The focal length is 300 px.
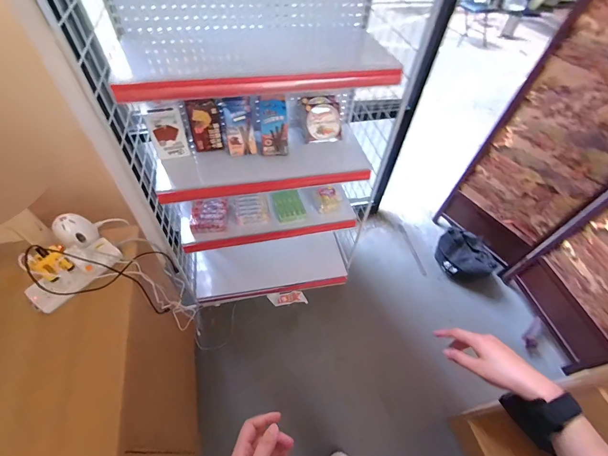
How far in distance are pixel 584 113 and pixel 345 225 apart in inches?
36.88

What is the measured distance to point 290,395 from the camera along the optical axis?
127.6 centimetres

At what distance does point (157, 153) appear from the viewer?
36.22 inches

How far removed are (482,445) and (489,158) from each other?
1.17m

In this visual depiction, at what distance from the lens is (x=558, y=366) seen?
1365 millimetres

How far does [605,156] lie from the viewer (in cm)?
108.0

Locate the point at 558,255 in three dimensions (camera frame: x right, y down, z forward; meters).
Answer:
(1.124, 0.124, 1.326)

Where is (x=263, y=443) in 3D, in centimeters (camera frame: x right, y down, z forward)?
(-4.8, 25.1, 35.0)

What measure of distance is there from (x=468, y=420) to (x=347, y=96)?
49.09 inches

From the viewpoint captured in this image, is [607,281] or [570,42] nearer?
[570,42]

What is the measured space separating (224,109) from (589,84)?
122.8cm

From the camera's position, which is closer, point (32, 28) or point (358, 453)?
point (32, 28)

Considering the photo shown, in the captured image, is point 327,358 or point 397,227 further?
point 397,227

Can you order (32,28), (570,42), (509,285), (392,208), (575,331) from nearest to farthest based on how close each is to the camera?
1. (32,28)
2. (570,42)
3. (575,331)
4. (509,285)
5. (392,208)

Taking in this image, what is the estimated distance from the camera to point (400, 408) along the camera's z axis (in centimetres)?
119.5

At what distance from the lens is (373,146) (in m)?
1.00

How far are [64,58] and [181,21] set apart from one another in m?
0.31

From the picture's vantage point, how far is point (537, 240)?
140.0 cm

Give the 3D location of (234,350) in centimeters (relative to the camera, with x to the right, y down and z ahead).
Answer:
(-30.4, 53.5, 130.7)

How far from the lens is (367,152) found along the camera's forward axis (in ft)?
3.44

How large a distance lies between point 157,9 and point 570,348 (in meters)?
1.98

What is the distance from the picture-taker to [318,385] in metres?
1.30

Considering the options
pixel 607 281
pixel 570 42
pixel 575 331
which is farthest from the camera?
pixel 575 331
